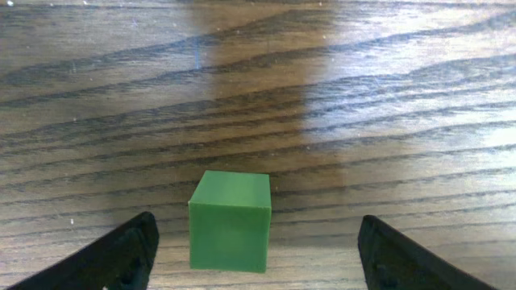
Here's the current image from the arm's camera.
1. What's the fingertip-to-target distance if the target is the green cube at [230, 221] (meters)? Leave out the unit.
0.02
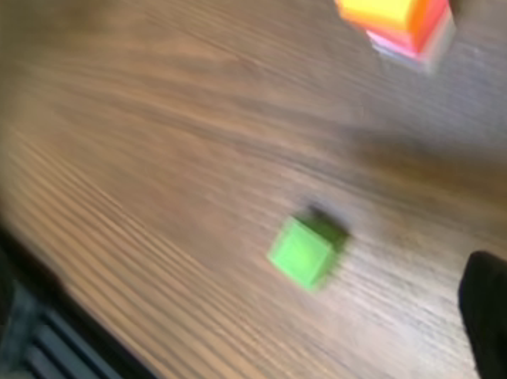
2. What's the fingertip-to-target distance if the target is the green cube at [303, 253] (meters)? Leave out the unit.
0.15
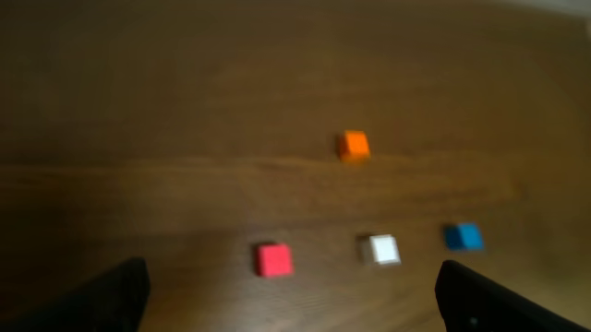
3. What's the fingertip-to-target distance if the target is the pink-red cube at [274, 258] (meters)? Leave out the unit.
0.19
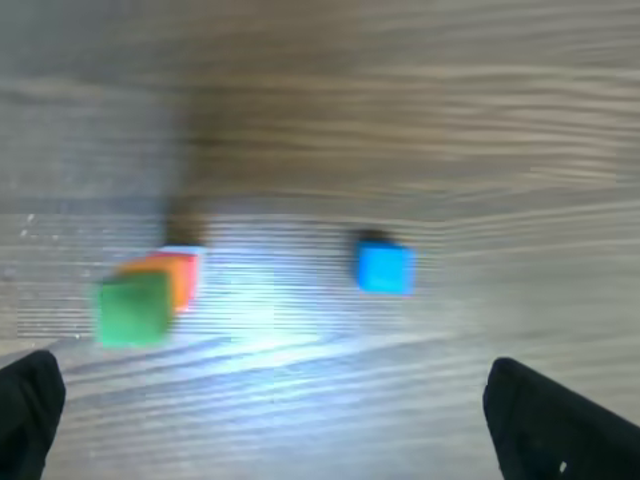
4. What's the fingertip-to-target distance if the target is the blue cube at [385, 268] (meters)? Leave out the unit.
0.16
